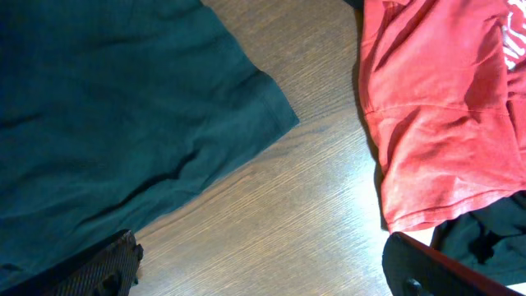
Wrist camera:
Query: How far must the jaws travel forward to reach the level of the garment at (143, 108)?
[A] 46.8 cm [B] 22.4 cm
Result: [B] 22.4 cm
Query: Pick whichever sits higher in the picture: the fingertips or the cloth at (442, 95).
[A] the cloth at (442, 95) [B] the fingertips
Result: [A] the cloth at (442, 95)
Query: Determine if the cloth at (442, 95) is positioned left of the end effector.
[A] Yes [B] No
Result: [B] No
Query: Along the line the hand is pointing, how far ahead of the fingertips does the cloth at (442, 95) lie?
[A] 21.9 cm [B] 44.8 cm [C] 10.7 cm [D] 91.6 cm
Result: [A] 21.9 cm
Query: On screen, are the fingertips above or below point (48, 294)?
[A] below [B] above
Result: [B] above
